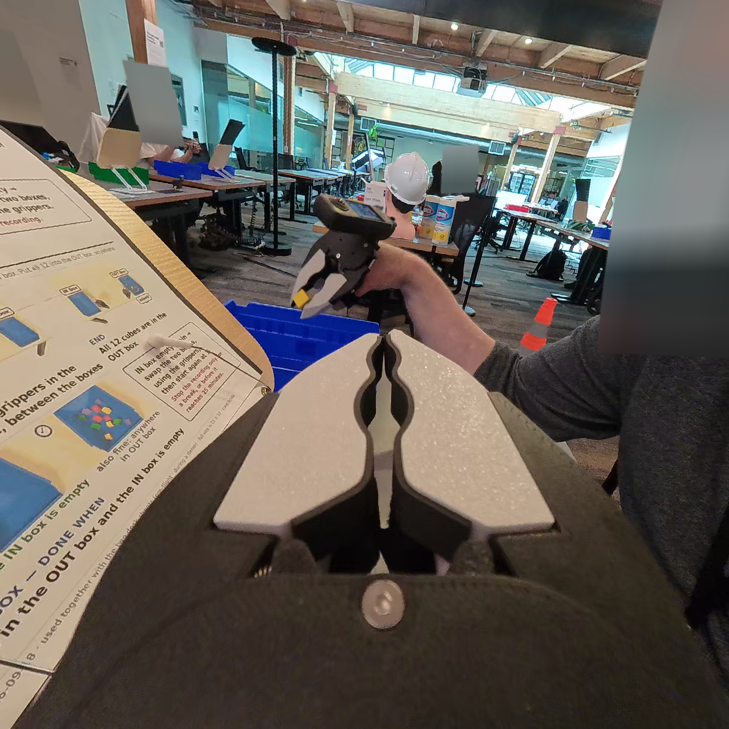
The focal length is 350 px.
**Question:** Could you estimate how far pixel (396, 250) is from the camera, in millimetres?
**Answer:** 504 millimetres.

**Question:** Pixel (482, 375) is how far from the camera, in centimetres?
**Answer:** 48.4 centimetres.

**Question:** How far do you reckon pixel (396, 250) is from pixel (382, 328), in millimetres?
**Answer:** 1914 millimetres.

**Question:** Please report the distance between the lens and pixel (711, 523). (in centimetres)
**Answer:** 27.1 centimetres.

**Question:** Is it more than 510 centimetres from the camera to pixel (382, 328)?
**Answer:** No.

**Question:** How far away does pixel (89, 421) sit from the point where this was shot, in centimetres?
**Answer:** 19.9 centimetres.

